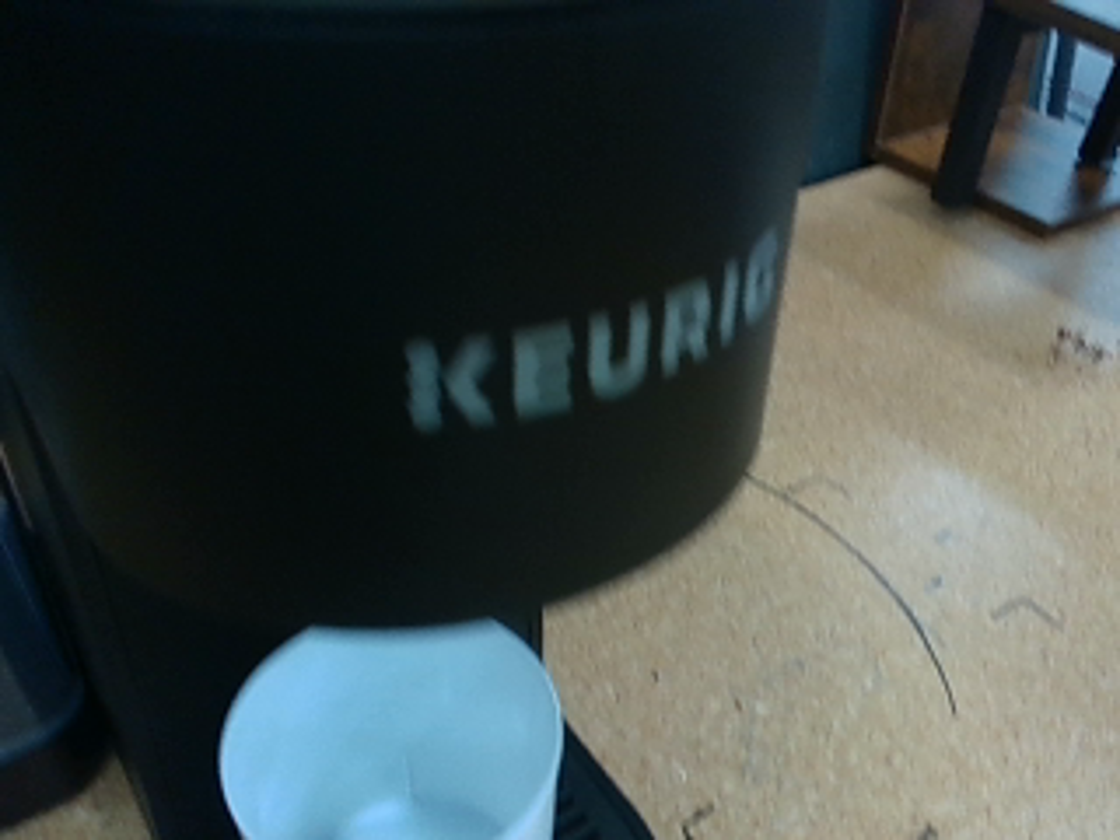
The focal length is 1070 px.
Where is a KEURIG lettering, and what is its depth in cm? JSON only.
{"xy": [596, 351], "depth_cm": 12.4}
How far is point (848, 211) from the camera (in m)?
0.722
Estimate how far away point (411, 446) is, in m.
0.123
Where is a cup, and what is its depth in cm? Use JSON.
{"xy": [390, 736], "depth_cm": 28.6}
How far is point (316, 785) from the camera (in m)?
0.277
